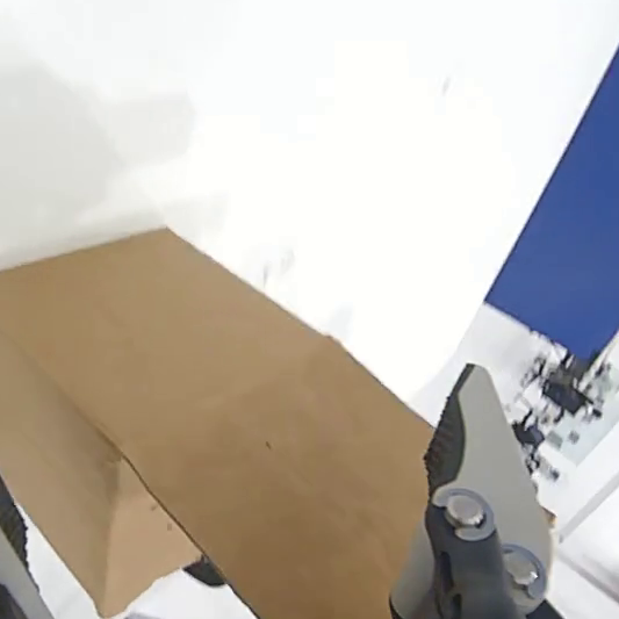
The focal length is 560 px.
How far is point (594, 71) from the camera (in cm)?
44.8
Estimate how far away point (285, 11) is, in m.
0.185
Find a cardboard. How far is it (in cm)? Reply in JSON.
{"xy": [159, 414], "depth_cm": 13.8}
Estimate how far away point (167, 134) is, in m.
0.182
